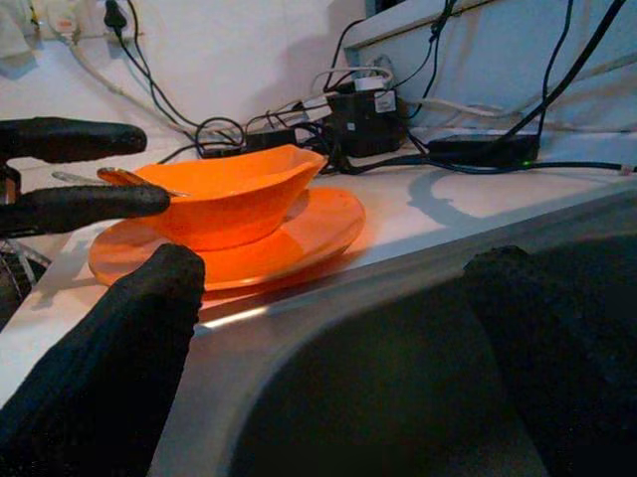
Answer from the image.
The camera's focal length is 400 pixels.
[INFO] the orange plate at (298,244) range from camera: 28.9 cm
[INFO] farther object (the point at (93,22) | the point at (380,335)): the point at (93,22)
[INFO] depth of the point at (281,386): 17.7 cm
[INFO] camera range to the point at (107,53): 68.4 cm
[INFO] depth of the point at (351,271): 25.4 cm
[INFO] real distance the point at (107,53) to the point at (93,22): 4.8 cm
[INFO] the point at (546,397) distance to camera: 7.3 cm
[INFO] range the orange plate at (298,244) to the point at (281,386): 12.6 cm
